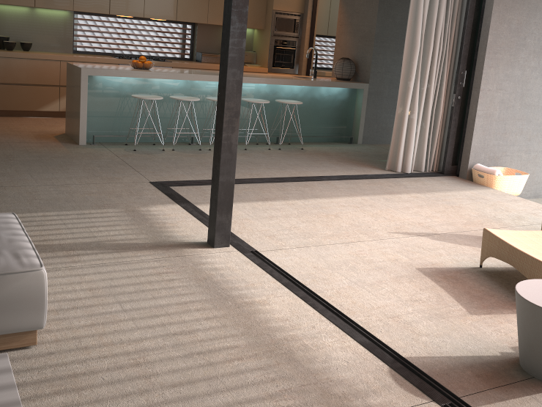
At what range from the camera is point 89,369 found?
2.90 m

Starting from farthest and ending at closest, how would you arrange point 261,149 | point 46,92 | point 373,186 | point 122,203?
1. point 46,92
2. point 261,149
3. point 373,186
4. point 122,203

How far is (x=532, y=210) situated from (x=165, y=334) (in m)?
4.65

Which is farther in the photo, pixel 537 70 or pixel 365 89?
pixel 365 89

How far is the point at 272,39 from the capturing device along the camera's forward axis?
35.2 ft

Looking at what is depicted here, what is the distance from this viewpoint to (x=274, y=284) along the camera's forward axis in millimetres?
4021

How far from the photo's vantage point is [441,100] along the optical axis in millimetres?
7751

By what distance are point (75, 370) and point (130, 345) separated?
32 cm

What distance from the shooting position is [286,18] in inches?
423

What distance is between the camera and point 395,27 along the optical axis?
9346 millimetres

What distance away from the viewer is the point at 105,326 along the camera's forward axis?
329 cm

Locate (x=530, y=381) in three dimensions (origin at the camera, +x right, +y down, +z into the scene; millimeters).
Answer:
(1259, 862, 3150)

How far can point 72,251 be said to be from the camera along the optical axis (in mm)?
4272

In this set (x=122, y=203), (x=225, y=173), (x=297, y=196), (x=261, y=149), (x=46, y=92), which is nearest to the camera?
(x=225, y=173)

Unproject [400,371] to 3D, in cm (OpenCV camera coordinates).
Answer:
(61, 79, 310)

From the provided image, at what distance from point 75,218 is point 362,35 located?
594cm

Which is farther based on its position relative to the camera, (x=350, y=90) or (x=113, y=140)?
(x=350, y=90)

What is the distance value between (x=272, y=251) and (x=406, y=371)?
5.75 feet

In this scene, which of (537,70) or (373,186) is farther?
(537,70)

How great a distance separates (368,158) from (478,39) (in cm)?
203

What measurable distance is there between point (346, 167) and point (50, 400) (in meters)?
5.56

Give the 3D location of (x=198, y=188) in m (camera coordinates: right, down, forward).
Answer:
(-0.69, -0.14, 6.23)

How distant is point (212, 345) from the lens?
319cm
